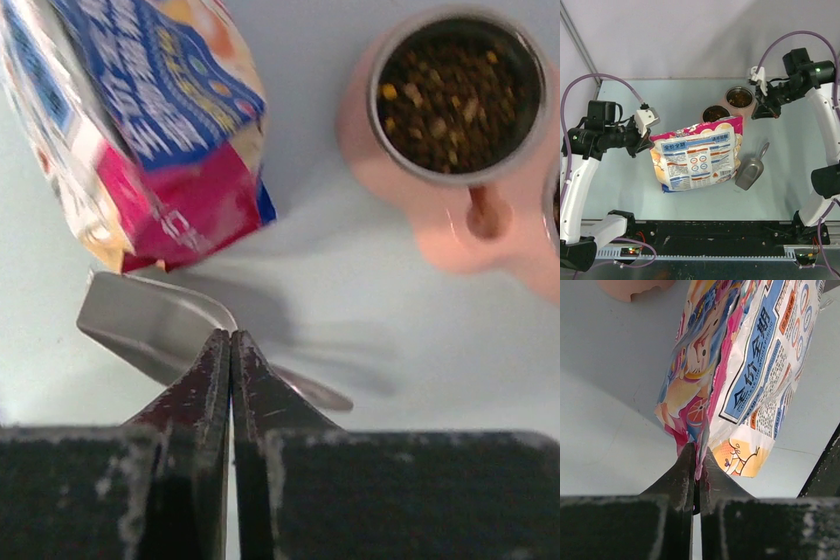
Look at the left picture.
Prompt: What direction, left or right, puts the gripper in line with the pet food at (455, 98)?
Response: Right

Prompt: Looking at this photo, what's the depth of the pet food at (455, 98)?
Response: 37.9 centimetres

Prompt: Which way is the pink double feeder at (481, 250), left or right of the gripper jaws?
Response: Right

Prompt: Estimate the distance from the camera to the pink double feeder at (481, 250).
Response: 37.1 centimetres

